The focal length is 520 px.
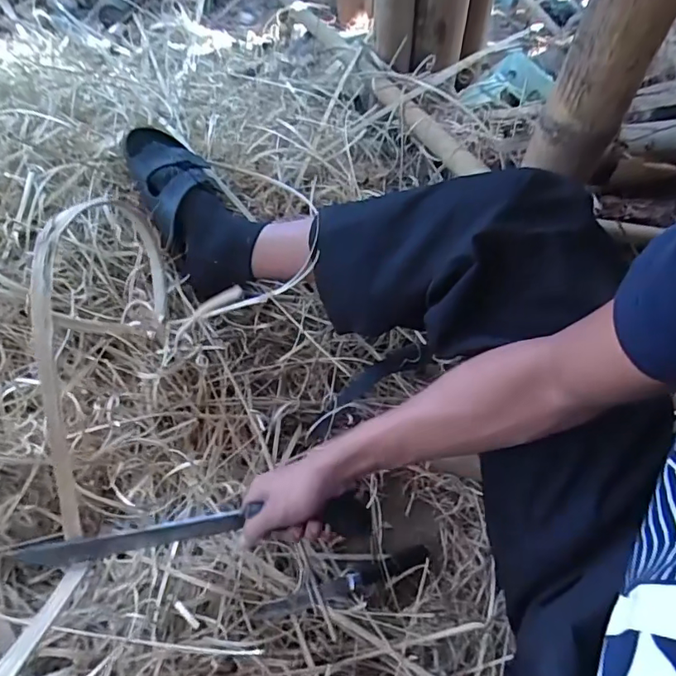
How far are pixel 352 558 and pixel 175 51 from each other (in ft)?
3.878

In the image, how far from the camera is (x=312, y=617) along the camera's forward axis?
57.1 cm

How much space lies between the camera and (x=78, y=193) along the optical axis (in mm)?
697

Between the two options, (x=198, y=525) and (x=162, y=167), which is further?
(x=162, y=167)

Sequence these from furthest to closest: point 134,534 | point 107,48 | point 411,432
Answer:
1. point 107,48
2. point 134,534
3. point 411,432

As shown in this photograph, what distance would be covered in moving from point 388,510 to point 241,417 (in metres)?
0.222

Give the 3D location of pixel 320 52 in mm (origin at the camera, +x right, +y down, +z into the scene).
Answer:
(-39, -629, 1120)

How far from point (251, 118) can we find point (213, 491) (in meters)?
0.603

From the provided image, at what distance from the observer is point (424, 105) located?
92.8 cm

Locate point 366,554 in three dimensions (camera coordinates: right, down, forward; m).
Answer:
(0.033, 0.261, 0.639)

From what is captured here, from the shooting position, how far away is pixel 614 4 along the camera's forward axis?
58.9 centimetres

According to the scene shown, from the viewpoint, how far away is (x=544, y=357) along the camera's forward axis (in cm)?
41.0

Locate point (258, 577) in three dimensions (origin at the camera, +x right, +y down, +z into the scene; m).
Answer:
(-0.088, 0.261, 0.574)

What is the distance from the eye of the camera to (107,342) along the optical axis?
2.096ft

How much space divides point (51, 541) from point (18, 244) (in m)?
0.363

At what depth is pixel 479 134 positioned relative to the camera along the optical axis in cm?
89.0

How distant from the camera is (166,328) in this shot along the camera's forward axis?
647 mm

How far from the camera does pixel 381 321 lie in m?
0.589

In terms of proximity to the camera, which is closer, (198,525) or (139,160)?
(198,525)

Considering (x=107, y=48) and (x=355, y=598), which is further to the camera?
(x=107, y=48)

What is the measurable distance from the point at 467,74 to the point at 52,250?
0.877m

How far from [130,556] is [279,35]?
3.950 ft

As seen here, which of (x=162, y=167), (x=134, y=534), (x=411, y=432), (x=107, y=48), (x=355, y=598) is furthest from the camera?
(x=107, y=48)
